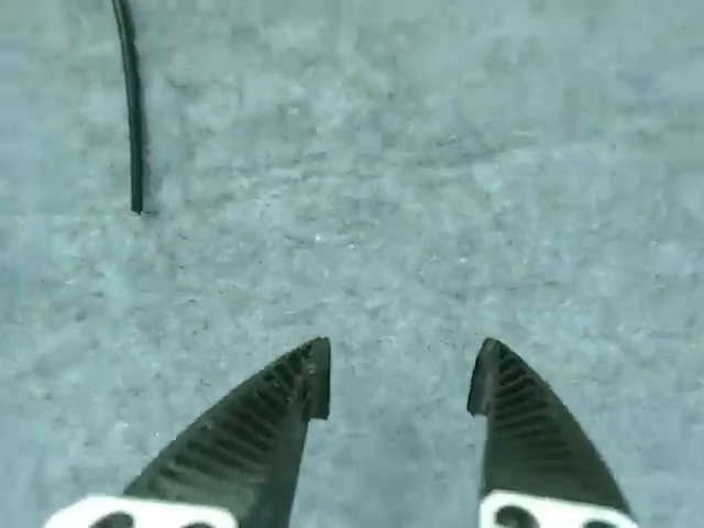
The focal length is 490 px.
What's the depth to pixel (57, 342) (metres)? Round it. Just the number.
0.17

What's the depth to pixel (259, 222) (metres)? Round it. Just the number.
0.16

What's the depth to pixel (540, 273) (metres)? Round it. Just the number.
0.16

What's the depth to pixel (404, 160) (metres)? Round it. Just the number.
0.16

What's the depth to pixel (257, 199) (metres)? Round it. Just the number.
0.16

